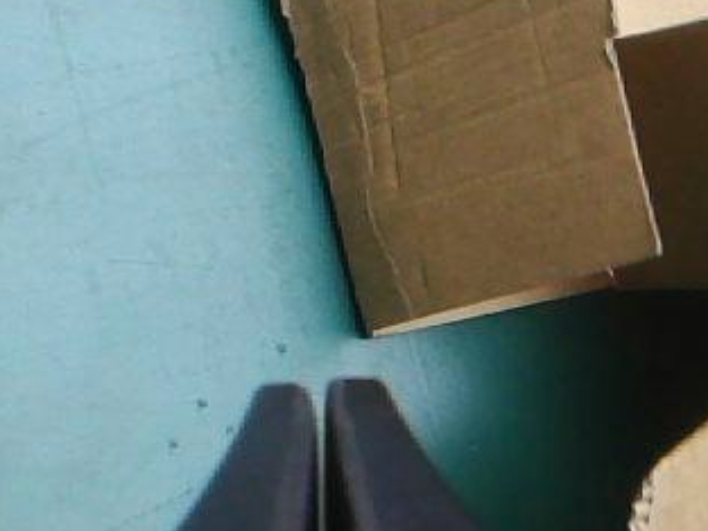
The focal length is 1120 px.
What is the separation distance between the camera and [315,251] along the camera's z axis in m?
0.353

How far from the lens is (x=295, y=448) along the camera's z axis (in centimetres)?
10.1

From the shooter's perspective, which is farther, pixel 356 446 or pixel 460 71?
pixel 460 71

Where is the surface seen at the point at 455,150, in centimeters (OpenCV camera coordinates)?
(2.8, -3.2, 31.0)

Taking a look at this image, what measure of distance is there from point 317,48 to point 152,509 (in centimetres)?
14.4

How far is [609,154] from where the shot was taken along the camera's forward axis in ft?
0.931

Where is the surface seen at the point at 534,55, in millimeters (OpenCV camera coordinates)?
(48, -56, 293)

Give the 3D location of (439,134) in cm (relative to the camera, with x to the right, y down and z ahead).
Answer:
(2.4, -3.7, 31.3)

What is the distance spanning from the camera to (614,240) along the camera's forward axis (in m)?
0.285

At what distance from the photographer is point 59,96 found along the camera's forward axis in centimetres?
32.7

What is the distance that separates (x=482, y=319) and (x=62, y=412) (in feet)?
0.465

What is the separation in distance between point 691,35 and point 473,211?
0.074m

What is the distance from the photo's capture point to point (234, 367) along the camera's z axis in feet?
1.089

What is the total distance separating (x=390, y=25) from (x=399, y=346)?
10.3 cm

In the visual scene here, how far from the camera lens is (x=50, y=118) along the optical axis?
0.324 m

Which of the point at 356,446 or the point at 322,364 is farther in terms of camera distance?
the point at 322,364

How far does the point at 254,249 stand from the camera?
344mm

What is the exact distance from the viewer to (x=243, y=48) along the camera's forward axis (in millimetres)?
358

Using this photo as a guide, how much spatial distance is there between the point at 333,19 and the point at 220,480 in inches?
10.09

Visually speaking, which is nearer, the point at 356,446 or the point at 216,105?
the point at 356,446

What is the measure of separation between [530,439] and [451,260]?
86mm
